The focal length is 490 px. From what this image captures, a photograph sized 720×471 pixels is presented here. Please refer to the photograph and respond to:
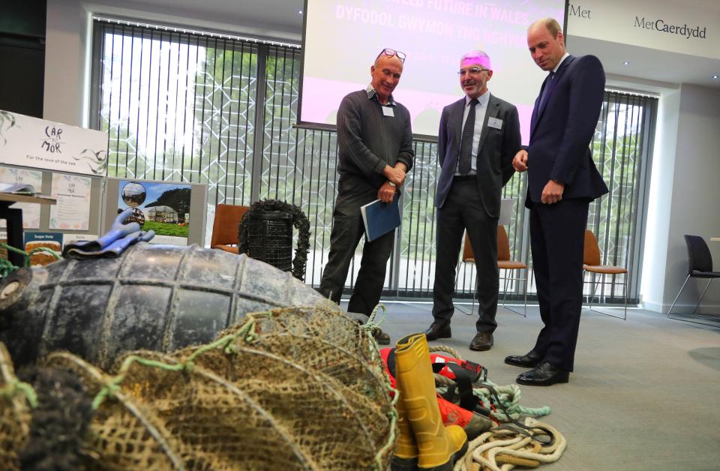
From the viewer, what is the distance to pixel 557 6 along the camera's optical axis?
4.21 m

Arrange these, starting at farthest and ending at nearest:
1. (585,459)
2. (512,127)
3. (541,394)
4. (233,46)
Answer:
(233,46), (512,127), (541,394), (585,459)

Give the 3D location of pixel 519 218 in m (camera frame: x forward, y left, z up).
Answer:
(5.66, -1.84, 0.19)

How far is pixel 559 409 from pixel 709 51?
4.78 metres

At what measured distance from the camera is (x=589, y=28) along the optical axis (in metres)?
4.53

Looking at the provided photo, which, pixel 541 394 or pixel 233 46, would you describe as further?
pixel 233 46

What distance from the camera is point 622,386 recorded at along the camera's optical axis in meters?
2.31

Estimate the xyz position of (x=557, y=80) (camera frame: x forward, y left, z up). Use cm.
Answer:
(223, -90, 70)

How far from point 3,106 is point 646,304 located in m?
7.23

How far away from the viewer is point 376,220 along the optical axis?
2625mm

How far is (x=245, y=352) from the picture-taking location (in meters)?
0.73

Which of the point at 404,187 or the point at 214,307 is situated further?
the point at 404,187

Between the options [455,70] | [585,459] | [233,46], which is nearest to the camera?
[585,459]

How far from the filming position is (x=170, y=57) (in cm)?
475

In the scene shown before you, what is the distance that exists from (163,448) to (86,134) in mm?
2778

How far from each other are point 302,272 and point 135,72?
355cm

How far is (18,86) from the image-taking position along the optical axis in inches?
178

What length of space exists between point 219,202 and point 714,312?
591cm

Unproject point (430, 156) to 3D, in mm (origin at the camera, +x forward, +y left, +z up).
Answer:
(5246, -751, 847)

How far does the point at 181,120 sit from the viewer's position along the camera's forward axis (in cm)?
475

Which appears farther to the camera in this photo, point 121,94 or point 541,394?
point 121,94

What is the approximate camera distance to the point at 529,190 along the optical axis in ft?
7.69

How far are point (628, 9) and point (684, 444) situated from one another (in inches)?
173
